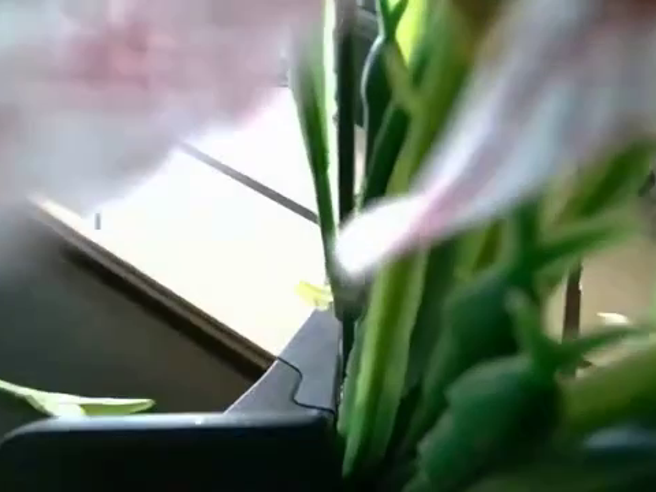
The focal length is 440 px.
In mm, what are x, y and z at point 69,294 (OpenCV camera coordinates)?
(-273, 51, 453)

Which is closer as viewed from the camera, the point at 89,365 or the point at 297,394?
the point at 297,394

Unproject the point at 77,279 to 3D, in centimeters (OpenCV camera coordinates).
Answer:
(-27.4, 3.6, 47.0)

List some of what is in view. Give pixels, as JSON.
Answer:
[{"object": "stems", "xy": [388, 340]}]

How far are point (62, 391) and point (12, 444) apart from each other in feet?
1.382

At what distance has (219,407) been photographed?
41.3cm

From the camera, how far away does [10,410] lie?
357 mm

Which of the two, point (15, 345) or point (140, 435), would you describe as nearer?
point (140, 435)

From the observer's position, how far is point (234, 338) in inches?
18.19

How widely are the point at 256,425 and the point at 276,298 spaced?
504mm

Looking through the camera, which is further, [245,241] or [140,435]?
[245,241]

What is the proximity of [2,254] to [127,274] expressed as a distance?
0.135 m

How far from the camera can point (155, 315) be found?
1.529 ft

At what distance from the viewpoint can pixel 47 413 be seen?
36.4 centimetres

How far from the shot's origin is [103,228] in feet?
1.732

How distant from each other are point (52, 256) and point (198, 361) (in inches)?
8.34

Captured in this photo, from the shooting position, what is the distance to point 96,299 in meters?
0.459

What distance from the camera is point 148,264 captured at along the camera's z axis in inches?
20.13
